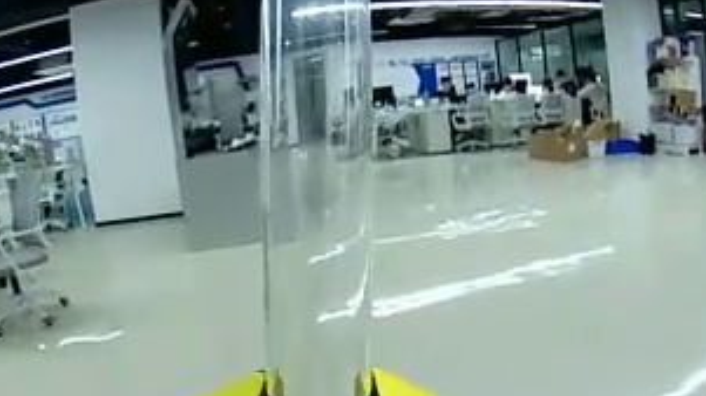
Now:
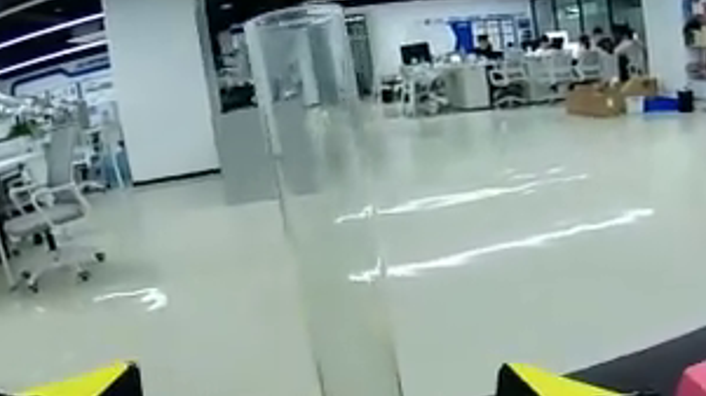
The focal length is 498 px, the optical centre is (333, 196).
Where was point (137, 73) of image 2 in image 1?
[103, 109]
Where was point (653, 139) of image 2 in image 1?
[614, 182]
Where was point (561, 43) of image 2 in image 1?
[525, 86]
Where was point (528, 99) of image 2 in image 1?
[490, 143]
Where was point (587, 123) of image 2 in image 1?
[548, 167]
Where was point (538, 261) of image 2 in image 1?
[500, 311]
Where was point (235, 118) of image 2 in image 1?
[199, 160]
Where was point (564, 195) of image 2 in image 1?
[525, 243]
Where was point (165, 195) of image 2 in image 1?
[127, 238]
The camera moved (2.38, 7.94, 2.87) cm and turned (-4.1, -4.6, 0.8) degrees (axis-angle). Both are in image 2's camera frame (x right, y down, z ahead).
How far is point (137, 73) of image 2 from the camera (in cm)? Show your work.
In image 1: (103, 109)
Lens distortion: too large to triangulate
Estimated depth ≈ 472.6 cm
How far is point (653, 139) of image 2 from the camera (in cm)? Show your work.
In image 1: (614, 182)
Lens distortion: too large to triangulate
Estimated depth ≈ 412.3 cm
